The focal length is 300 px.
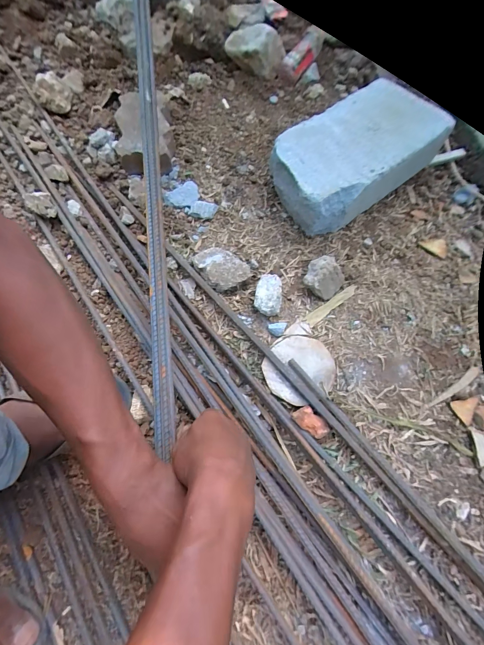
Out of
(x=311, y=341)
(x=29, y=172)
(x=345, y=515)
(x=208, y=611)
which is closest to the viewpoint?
(x=208, y=611)

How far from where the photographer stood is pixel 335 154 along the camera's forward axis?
56.3cm

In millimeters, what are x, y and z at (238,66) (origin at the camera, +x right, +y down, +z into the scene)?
(-10, -657, 778)

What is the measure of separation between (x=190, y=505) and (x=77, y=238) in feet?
1.706

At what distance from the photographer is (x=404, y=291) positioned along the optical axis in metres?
0.559

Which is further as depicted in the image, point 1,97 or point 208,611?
point 1,97

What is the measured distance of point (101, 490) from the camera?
0.239 meters

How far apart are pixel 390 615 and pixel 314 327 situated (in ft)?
1.213

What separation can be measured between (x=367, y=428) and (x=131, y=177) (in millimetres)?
659

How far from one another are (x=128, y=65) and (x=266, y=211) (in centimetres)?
57.1

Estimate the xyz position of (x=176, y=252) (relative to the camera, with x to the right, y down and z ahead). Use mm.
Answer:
(-127, -136, 584)

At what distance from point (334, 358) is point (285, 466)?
7.39 inches

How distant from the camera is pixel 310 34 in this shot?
798 millimetres

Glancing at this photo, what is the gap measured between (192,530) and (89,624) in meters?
0.276

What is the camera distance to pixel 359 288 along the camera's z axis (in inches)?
21.75

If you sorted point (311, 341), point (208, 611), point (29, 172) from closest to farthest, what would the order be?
point (208, 611)
point (311, 341)
point (29, 172)

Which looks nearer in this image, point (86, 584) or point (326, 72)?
point (86, 584)

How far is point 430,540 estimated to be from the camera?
1.299 ft

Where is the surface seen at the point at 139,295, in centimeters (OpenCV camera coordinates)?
(-18.5, -4.8, 54.3)

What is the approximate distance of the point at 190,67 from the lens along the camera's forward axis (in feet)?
2.596

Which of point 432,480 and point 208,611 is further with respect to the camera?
point 432,480

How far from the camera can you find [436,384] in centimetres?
49.1

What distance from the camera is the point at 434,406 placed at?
1.555 ft
